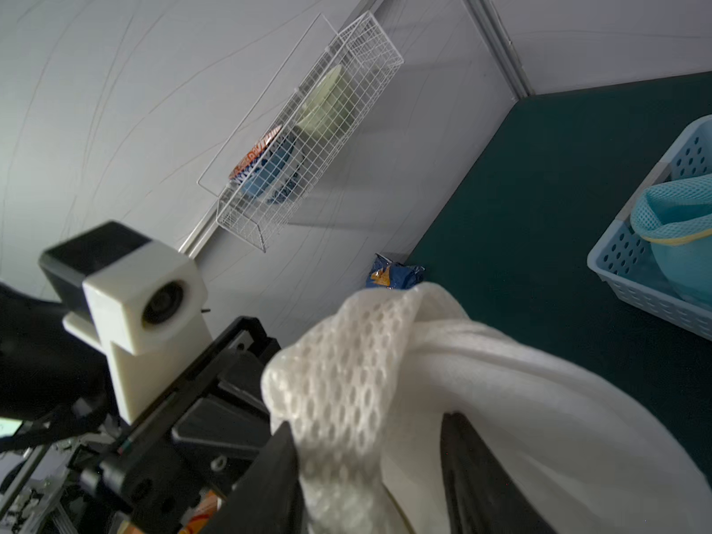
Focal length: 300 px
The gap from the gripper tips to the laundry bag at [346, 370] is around 3 centimeters.
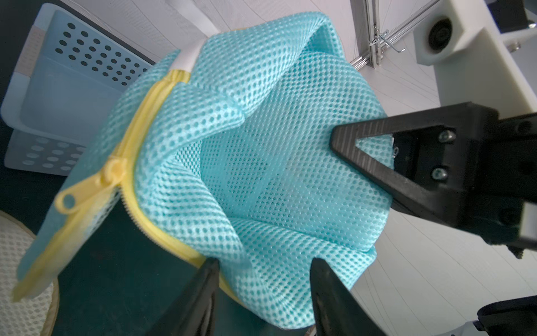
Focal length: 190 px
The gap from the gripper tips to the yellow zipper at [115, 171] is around 8 centimeters.
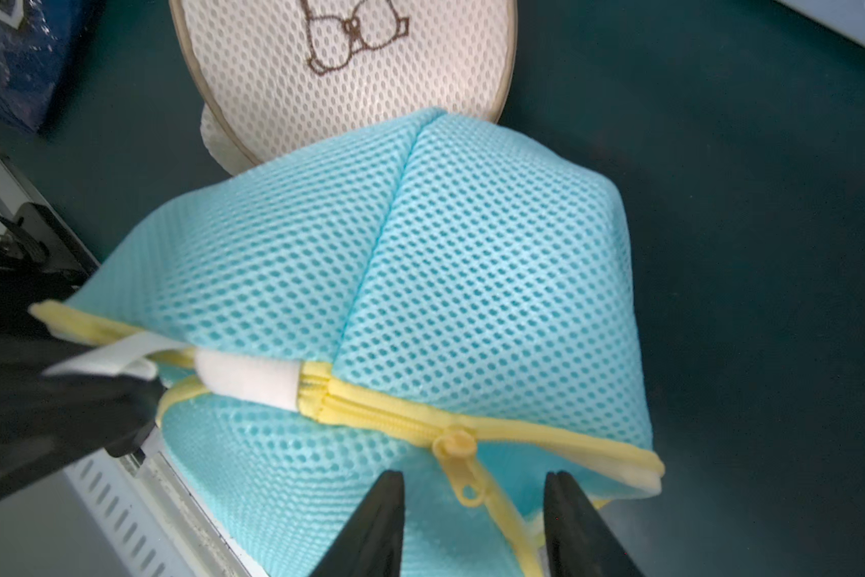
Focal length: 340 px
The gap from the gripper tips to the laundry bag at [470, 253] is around 6 centimeters.
